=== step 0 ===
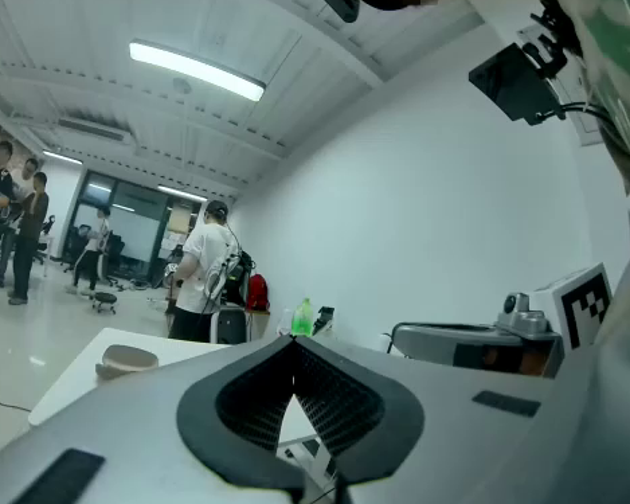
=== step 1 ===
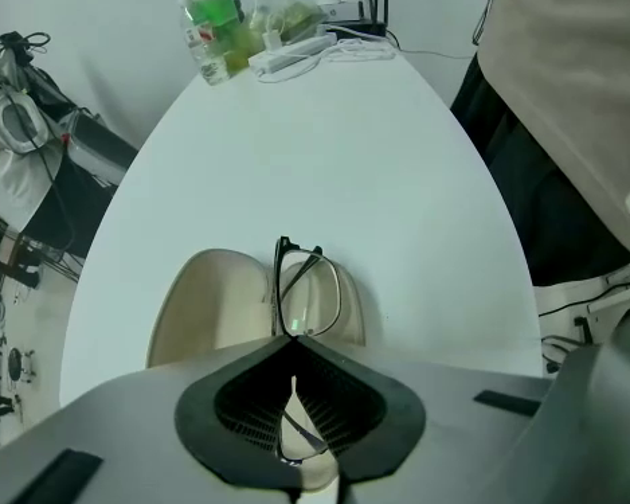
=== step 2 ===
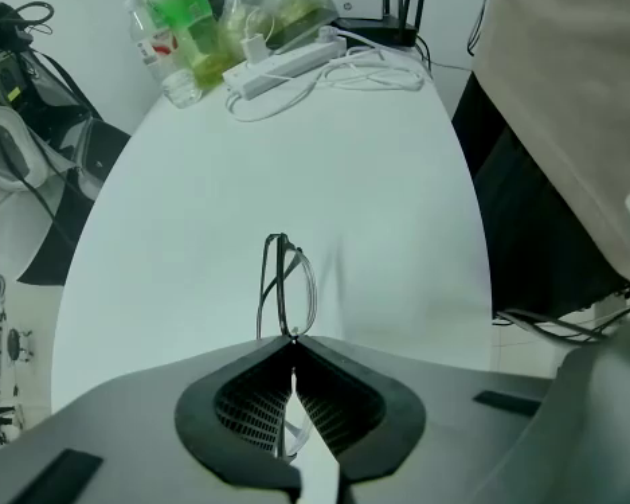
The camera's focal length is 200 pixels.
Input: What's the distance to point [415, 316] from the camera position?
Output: 0.18 m
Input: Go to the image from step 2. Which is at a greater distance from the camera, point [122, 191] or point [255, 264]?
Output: point [122, 191]
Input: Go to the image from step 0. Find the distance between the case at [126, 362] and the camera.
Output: 0.42 m
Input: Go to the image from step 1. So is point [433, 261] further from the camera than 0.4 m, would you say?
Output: no
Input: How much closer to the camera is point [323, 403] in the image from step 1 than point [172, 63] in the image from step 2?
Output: 0.13 m
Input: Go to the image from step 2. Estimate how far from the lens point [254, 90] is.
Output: 0.28 m
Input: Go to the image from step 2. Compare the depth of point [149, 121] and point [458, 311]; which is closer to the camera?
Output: point [458, 311]
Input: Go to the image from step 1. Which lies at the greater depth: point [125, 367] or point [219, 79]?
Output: point [219, 79]
